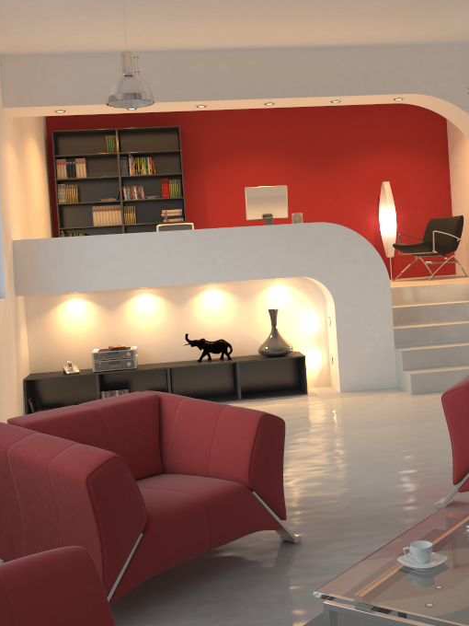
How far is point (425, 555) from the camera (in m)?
2.87
